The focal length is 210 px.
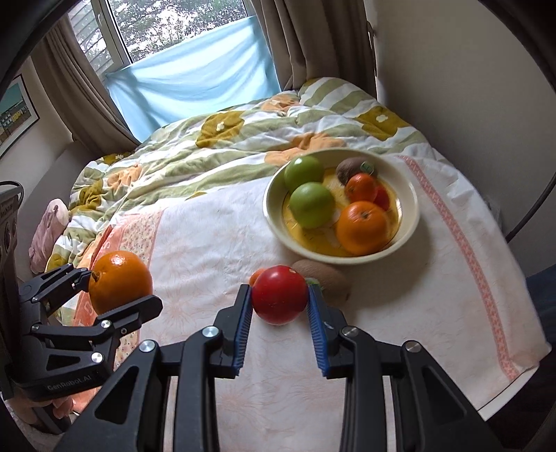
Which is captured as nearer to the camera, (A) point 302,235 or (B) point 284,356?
(B) point 284,356

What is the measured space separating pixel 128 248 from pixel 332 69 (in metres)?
1.268

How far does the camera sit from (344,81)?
0.806 metres

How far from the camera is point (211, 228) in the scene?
1.014ft

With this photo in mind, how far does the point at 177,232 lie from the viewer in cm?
32.4

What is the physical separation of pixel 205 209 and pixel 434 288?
0.350m

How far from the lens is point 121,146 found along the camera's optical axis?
3.767 feet

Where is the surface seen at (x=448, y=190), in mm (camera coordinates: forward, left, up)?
(247, -263, 72)

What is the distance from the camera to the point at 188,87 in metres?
1.089

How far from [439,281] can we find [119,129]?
1.769 m

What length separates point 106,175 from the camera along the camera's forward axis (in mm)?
884

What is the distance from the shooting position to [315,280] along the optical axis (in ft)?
0.617

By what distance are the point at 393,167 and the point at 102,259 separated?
347 millimetres

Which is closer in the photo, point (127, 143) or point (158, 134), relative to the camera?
point (158, 134)

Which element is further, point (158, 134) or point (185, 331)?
point (158, 134)

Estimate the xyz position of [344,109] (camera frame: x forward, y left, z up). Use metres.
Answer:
(0.811, -0.299, 0.585)

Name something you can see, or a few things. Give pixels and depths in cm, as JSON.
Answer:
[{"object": "bowl", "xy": [412, 208], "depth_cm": 22.1}, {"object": "red fruit", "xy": [279, 293], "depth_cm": 10.4}]

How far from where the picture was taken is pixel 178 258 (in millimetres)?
292
